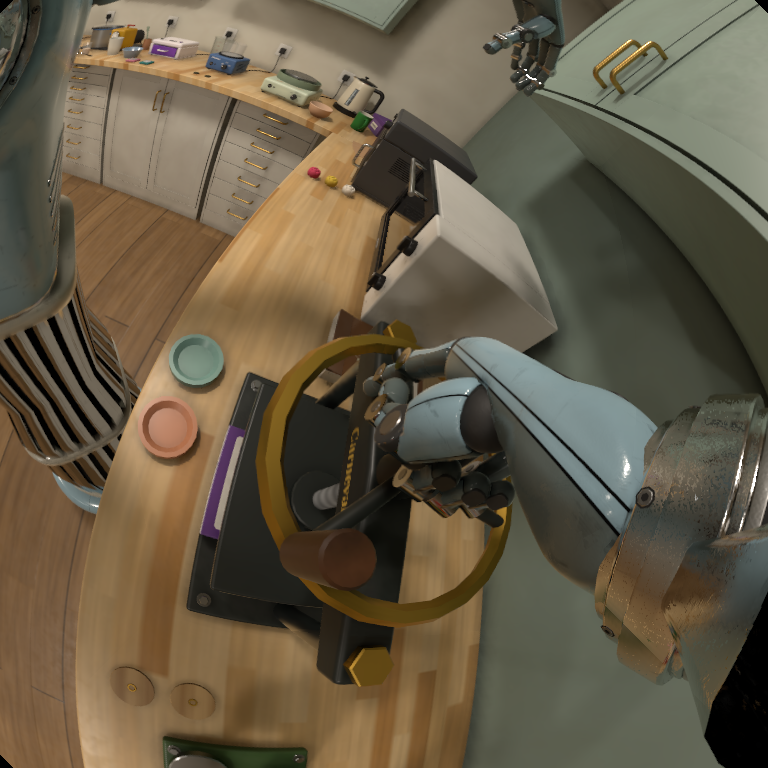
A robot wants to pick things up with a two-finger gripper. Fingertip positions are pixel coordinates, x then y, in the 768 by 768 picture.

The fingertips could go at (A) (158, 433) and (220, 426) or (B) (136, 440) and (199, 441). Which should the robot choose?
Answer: B

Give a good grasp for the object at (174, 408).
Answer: [[136, 423], [197, 415]]

